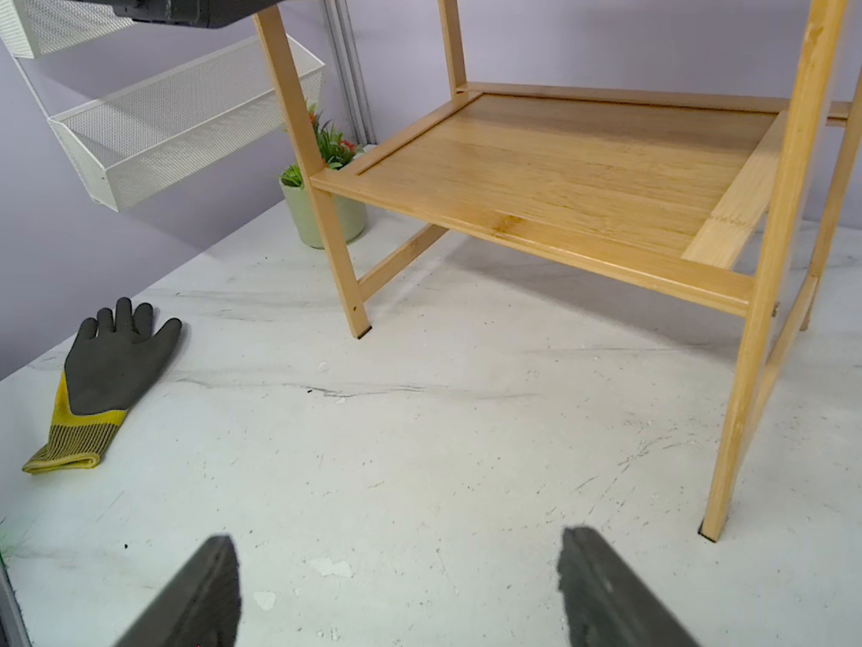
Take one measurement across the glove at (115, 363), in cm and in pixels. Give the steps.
True span ≈ 21.5 cm
Endpoints: (63, 468), (145, 303)
Apparent span = sqrt((145 - 63)^2 + (468 - 303)^2) = 184 px
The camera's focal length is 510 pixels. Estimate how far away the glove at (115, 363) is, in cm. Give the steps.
Depth = focal length * true span / apparent span = 510 * 21.5 / 184 = 59.6 cm
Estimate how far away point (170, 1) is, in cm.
21.6
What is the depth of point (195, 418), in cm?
50.3
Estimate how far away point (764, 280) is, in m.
0.219
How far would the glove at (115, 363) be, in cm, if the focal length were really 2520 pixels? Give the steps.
Depth = focal length * true span / apparent span = 2520 * 21.5 / 184 = 294.5 cm
